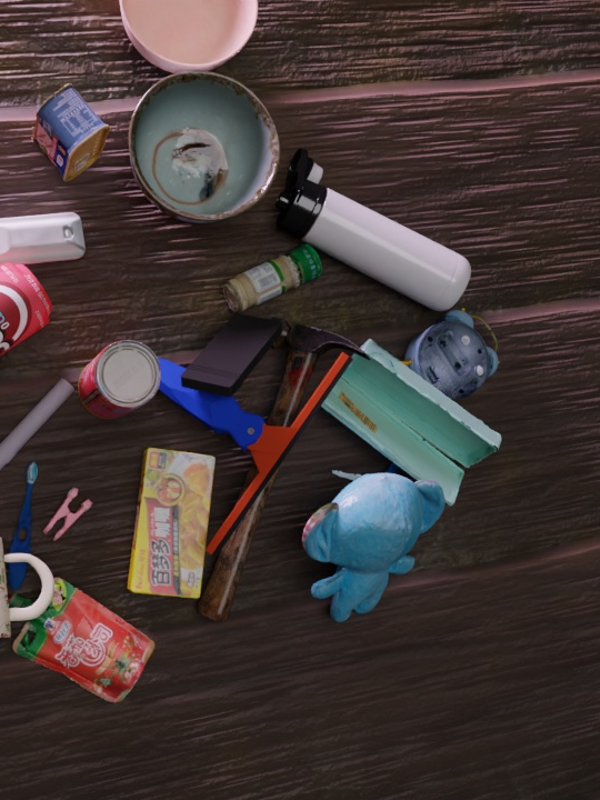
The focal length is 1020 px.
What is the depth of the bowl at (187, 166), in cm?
108.5
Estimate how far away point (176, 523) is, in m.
1.065
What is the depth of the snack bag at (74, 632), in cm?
103.9
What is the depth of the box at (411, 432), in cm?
111.4
